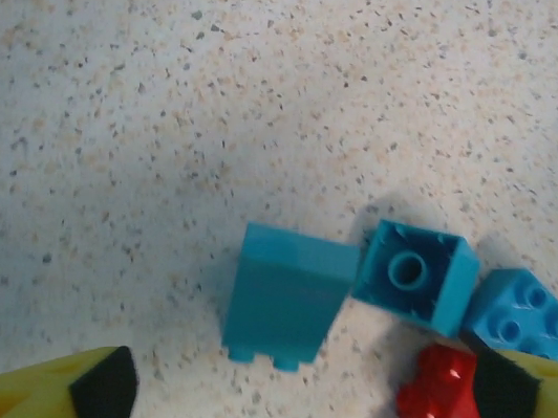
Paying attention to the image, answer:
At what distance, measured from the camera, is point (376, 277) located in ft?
0.481

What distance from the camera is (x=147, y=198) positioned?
155mm

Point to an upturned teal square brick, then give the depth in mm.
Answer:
(417, 277), 139 mm

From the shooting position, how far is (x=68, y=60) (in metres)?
0.161

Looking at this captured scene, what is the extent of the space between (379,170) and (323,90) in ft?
0.131

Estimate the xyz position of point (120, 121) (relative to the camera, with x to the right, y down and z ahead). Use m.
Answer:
(-0.060, -0.033, 0.159)

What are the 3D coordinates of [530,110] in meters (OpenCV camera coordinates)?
(0.112, -0.044, 0.176)

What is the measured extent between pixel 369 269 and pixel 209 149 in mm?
76

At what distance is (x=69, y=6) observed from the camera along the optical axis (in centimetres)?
16.4

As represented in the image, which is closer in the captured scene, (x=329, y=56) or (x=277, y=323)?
(x=277, y=323)

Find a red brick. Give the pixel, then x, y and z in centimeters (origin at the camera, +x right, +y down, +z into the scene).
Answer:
(445, 393), at (5.3, 5.9, 12.5)

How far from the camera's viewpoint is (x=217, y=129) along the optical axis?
6.36 inches

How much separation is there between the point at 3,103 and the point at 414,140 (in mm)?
159

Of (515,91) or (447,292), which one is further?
(515,91)

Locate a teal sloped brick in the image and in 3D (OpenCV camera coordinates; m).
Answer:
(283, 294), at (0.001, 0.024, 0.113)

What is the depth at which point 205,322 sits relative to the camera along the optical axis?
149 mm

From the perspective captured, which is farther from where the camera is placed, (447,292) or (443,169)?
(443,169)

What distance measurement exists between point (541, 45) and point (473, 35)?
3.4 cm

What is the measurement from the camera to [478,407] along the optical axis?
89mm

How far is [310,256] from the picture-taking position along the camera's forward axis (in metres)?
0.109
